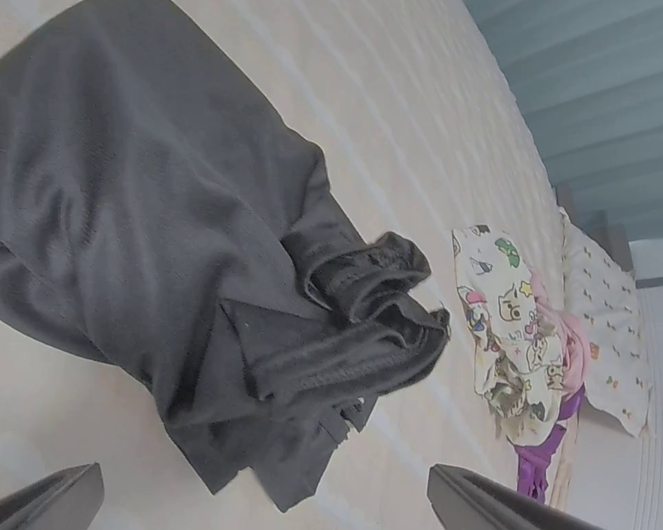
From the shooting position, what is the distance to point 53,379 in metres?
0.114

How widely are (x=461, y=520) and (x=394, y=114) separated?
1.254 ft

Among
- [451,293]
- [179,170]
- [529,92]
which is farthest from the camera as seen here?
[529,92]

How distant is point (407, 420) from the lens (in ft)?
0.993

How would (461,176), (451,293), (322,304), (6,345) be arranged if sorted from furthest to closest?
1. (461,176)
2. (451,293)
3. (322,304)
4. (6,345)

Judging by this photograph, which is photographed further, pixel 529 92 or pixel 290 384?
pixel 529 92

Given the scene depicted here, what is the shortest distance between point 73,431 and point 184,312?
0.073 m

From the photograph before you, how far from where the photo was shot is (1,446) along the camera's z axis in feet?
0.300

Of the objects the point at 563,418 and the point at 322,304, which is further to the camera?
the point at 563,418

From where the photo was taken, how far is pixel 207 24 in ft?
0.708

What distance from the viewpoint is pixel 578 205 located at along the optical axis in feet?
5.228

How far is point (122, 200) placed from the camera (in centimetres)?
12.3

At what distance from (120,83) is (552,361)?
0.532m

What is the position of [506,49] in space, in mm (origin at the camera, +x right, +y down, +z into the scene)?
(705, -839, 1254)

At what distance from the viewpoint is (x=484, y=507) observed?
6.6 centimetres

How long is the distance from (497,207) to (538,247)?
0.308 m

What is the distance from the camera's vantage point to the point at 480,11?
119.4 centimetres

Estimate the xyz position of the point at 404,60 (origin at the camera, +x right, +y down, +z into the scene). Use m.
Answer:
(0.103, -0.269, 0.445)

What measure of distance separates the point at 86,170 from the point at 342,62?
285 mm

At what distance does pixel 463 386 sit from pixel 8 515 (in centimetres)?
43.1

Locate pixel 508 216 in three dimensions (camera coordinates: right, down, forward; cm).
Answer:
(33.6, -9.5, 65.8)

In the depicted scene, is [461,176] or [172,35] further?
[461,176]

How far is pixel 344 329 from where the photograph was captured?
0.548 feet
